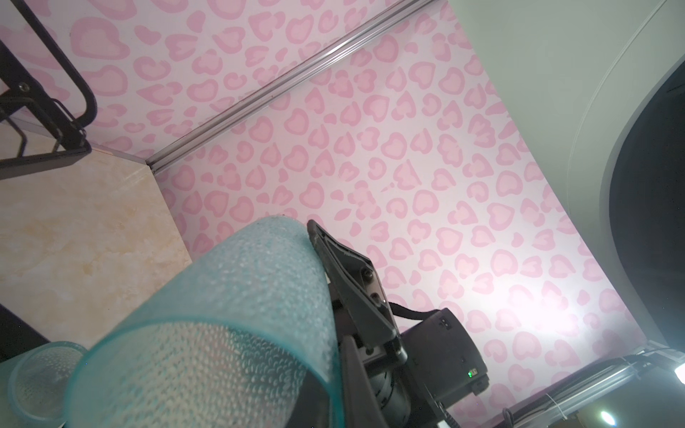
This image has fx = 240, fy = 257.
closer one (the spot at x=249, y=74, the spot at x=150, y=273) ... the spot at x=150, y=273
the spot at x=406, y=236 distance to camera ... 65.2 centimetres
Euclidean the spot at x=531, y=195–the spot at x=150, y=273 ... 92.4 centimetres
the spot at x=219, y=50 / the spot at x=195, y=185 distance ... 35.3 centimetres
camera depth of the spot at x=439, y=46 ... 65.8 centimetres
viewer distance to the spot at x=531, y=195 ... 63.3 centimetres
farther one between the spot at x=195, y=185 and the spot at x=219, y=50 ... the spot at x=195, y=185
